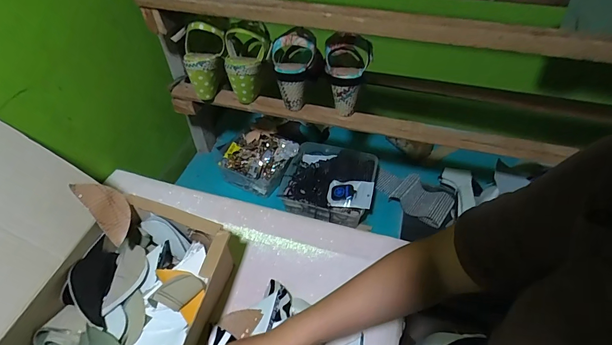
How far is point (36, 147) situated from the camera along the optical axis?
0.498 meters

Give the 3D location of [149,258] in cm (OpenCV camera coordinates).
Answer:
(-24.9, 13.7, 55.9)

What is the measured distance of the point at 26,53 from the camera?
1.664ft

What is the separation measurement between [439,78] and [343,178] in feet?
0.970

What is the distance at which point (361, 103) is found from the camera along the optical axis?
3.070ft

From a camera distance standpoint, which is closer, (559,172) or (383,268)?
(559,172)

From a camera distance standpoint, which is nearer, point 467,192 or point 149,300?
point 149,300

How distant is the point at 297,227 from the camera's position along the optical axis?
2.034 feet

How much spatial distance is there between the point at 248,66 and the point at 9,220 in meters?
0.416

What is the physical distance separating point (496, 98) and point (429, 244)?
474mm

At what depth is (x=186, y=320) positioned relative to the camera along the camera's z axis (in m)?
0.506

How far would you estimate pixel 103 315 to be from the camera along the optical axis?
0.505 meters

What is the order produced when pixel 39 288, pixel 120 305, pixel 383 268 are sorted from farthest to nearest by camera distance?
pixel 120 305, pixel 39 288, pixel 383 268

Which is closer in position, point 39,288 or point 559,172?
point 559,172

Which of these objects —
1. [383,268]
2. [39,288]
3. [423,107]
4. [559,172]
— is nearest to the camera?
[559,172]

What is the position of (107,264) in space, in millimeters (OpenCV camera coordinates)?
(-323, 150, 571)

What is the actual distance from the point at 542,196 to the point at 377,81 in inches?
20.88

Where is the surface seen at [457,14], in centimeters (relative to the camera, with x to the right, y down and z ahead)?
(27.1, -28.2, 62.7)

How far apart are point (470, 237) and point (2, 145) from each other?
1.936ft

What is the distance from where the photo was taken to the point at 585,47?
0.456 metres

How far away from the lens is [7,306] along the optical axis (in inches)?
16.91

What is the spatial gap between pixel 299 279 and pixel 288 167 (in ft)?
1.027

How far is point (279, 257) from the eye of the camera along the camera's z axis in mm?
595
